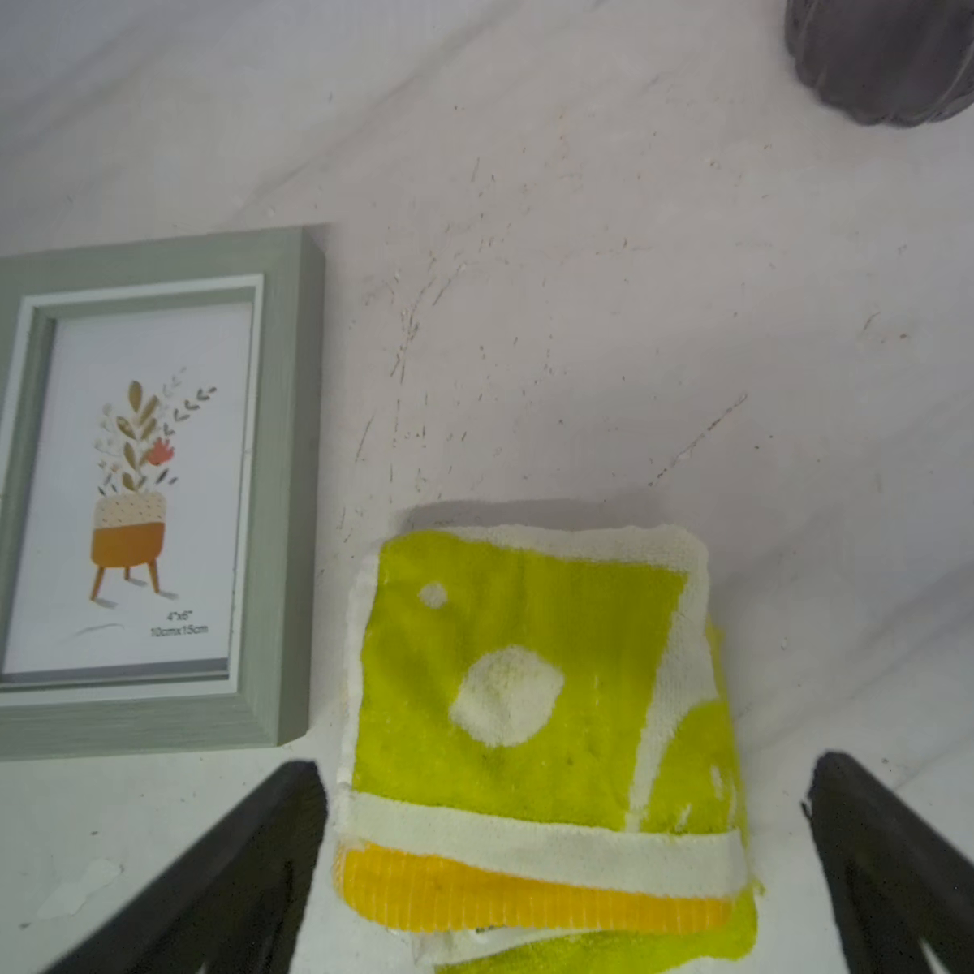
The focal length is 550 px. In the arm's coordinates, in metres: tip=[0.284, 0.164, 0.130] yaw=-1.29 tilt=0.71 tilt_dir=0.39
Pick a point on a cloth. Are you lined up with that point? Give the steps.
Cloth: pixel (534, 700)
Where the gripper would land if lowered straight down: (585, 712)
Offset right in the picture ≈ -0.018 m
Offset up in the picture ≈ 0.003 m
Picture right, in the arm's axes = (cos(yaw), sin(yaw)) = (cos(-1.29), sin(-1.29)) = (0.277, -0.961)
Picture up, in the arm's axes = (-sin(yaw), cos(yaw)) = (0.961, 0.277)
Move = offset right · picture right + offset up · picture up = -0.018 · (0.277, -0.961) + 0.003 · (0.961, 0.277) = (-0.002, 0.018) m
Goal = tip + move = (0.284, 0.164) + (-0.002, 0.018) = (0.282, 0.182) m
Length of the move = √((-0.002)² + 0.018²) = 0.018 m
Lined up (within 0.02 m)? 0.018 < 0.02, so yes
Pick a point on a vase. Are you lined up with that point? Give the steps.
Vase: pixel (912, 61)
Where the gripper would land if lowered straight down: (585, 712)
Offset right in the picture ≈ 0.131 m
Offset up in the picture ≈ 0.232 m
Picture right, in the arm's axes = (cos(yaw), sin(yaw)) = (cos(-1.29), sin(-1.29)) = (0.277, -0.961)
Picture up, in the arm's axes = (-sin(yaw), cos(yaw)) = (0.961, 0.277)
Move = offset right · picture right + offset up · picture up = 0.131 · (0.277, -0.961) + 0.232 · (0.961, 0.277) = (0.259, -0.062) m
Goal = tip + move = (0.284, 0.164) + (0.259, -0.062) = (0.543, 0.102) m
Length of the move = √(0.259² + (-0.062)²) = 0.266 m
Lined up (within 0.02 m)? 0.266 ≥ 0.02, so no
